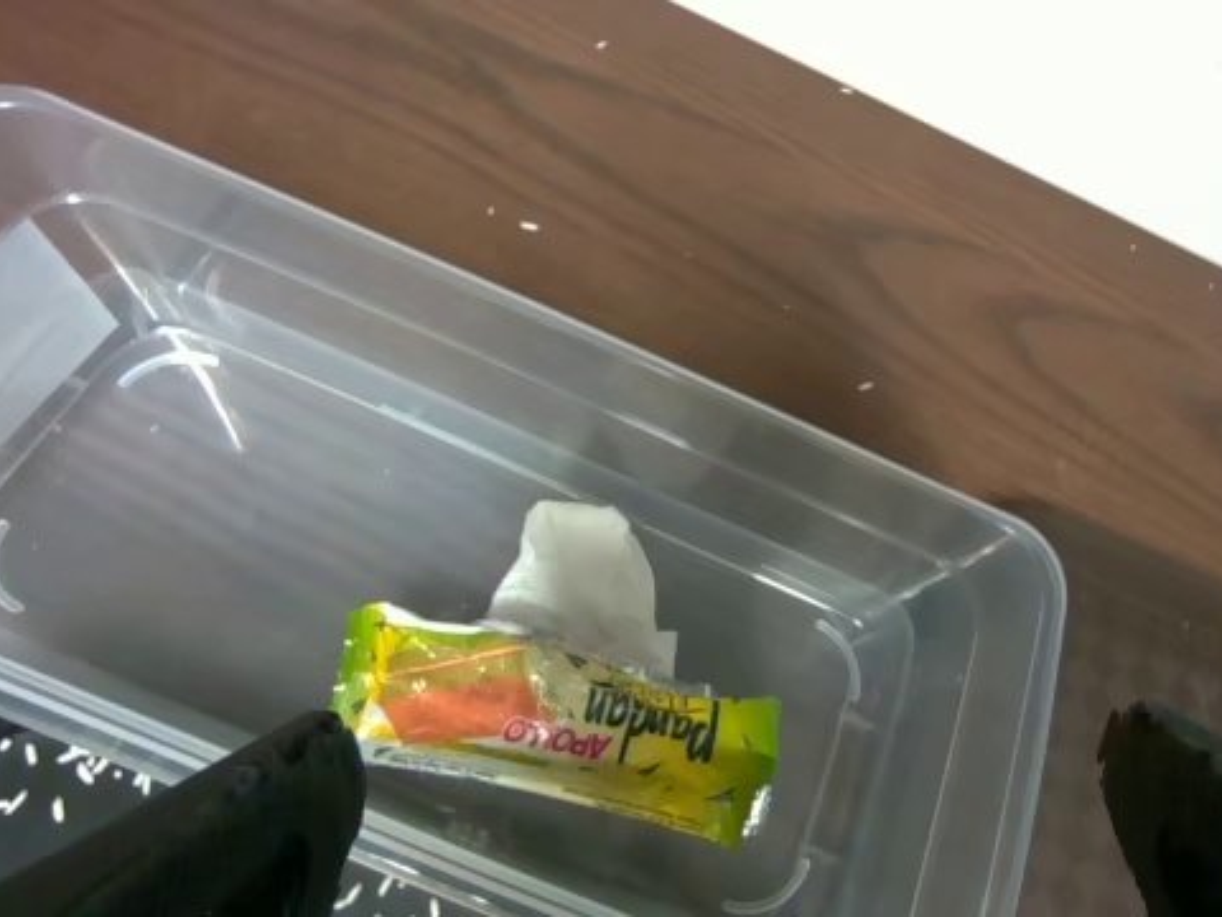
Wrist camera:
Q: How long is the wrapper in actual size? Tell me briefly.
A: I'd put the wrapper at 13.6 cm.
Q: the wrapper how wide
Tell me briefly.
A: Around 4.1 cm across.
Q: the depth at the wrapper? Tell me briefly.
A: Somewhere near 24.6 cm.
